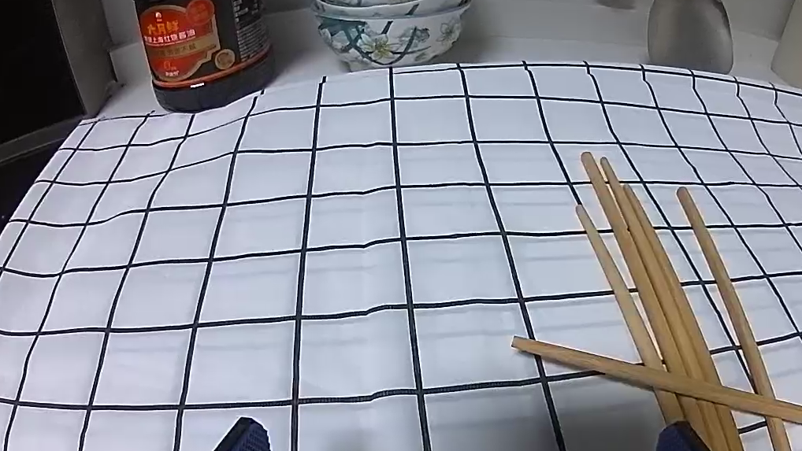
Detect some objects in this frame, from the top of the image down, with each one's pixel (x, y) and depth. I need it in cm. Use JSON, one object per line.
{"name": "wooden chopstick", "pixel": [669, 405], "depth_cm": 17.3}
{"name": "wooden chopstick", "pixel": [694, 412], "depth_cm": 17.1}

